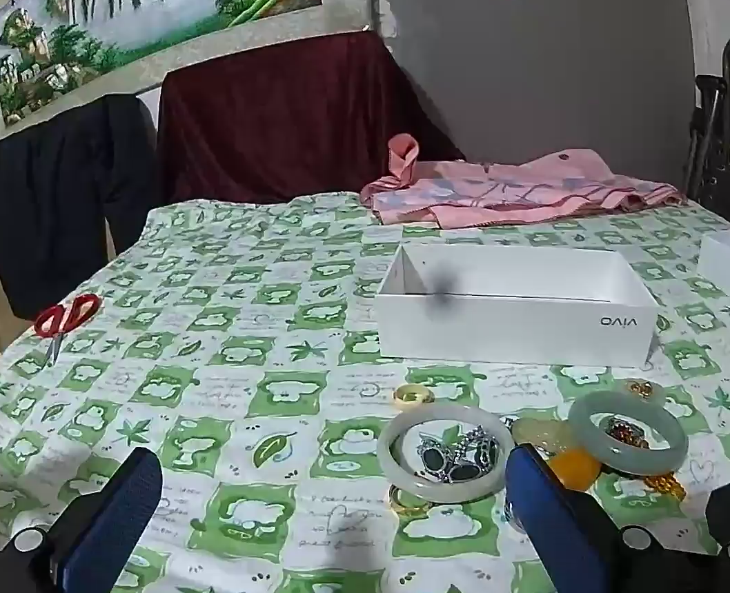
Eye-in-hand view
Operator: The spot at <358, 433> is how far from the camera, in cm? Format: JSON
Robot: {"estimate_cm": 21.9}
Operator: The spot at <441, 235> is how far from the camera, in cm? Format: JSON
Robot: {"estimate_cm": 48.2}
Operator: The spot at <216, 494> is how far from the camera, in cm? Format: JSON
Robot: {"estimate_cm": 18.4}
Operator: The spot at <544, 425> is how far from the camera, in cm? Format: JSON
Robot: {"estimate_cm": 20.7}
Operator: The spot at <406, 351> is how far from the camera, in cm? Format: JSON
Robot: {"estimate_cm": 27.8}
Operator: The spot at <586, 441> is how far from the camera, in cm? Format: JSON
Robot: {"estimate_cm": 17.1}
